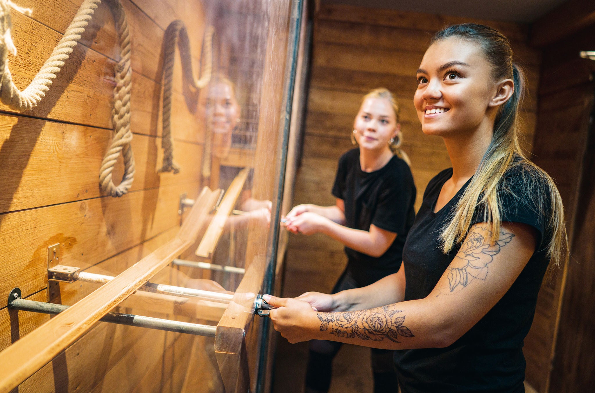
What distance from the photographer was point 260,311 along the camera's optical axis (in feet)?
2.43

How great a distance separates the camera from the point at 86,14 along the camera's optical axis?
0.71 meters

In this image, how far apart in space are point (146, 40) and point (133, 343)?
775 mm

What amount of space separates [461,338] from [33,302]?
74 cm

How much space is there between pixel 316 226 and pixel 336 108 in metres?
1.73

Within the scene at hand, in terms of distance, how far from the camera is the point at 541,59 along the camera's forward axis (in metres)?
2.66

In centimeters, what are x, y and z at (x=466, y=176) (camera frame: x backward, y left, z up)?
(-78, -34, 4)

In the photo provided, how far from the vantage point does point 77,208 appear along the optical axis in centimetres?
82

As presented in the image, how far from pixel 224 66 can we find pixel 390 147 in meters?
0.83

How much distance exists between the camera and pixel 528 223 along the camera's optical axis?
2.05 feet

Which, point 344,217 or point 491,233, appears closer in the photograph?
point 491,233

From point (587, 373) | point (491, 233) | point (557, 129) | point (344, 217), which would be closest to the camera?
point (491, 233)

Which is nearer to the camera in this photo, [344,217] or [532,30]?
[344,217]

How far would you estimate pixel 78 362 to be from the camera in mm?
779

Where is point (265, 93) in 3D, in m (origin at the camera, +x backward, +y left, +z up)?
(-0.66, 0.06, 0.18)

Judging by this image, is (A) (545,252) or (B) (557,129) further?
(B) (557,129)

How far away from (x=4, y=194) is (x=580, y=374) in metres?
2.68

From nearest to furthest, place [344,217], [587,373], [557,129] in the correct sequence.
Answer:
[344,217] < [587,373] < [557,129]

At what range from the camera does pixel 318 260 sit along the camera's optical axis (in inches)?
110

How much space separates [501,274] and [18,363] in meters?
0.64

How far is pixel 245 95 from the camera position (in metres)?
0.71

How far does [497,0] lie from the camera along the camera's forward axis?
231 centimetres

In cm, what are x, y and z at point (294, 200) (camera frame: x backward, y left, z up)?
(-276, 2, -3)
